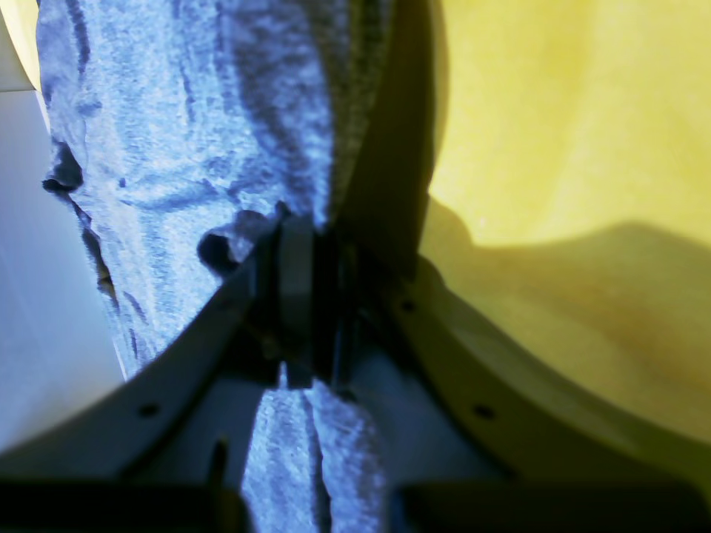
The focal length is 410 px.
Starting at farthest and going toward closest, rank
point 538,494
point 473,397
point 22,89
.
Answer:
point 22,89 → point 473,397 → point 538,494

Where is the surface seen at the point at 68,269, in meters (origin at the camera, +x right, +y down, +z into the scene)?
(-0.426, 0.005, 0.582)

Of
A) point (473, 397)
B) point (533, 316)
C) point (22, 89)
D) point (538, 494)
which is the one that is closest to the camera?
point (538, 494)

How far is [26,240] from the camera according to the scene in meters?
0.54

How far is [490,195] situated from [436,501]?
0.07m

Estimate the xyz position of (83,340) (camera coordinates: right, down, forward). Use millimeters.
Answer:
(-437, 118, 631)

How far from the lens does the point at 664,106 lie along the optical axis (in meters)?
0.07

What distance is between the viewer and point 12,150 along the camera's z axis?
49.0 cm

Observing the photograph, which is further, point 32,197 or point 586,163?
point 32,197

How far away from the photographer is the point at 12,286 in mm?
546

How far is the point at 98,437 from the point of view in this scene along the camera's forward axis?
53mm

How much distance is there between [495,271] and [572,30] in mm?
48

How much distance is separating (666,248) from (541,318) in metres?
0.03

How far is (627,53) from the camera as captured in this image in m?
0.07

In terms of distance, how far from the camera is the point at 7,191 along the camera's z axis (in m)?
0.50

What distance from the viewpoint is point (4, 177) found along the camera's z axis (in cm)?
49.5

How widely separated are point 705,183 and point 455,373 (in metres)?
0.05

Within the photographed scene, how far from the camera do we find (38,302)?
0.57 metres

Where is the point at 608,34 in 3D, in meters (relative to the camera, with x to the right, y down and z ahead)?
(0.040, -0.037, 0.066)

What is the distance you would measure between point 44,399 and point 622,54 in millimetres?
820

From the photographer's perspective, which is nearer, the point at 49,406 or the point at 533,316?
the point at 533,316

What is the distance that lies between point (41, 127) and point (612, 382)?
2.125 ft
